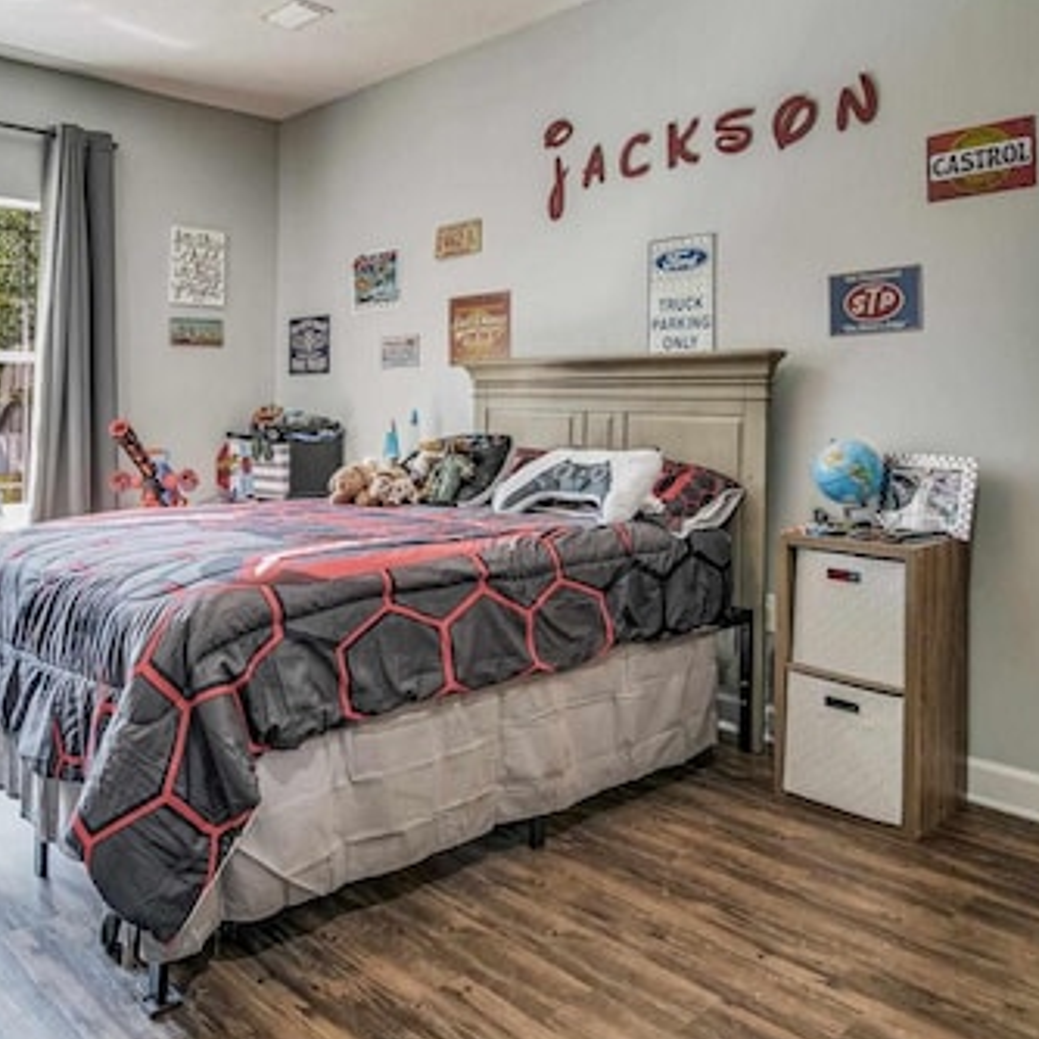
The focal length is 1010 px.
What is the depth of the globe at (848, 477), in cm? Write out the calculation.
Edge pixels: (811, 473), (886, 473)
Actual size: about 21.4 cm
Size in the image = 886 - 811 = 75 px
Distance = focal length * actual size / size in the image = 1010 * 21.4 / 75 = 288.2 cm
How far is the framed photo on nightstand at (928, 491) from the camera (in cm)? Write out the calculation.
Edge pixels: (884, 497), (977, 497)
Actual size: about 26.6 cm
Size in the image = 977 - 884 = 93 px
Distance = focal length * actual size / size in the image = 1010 * 26.6 / 93 = 288.9 cm
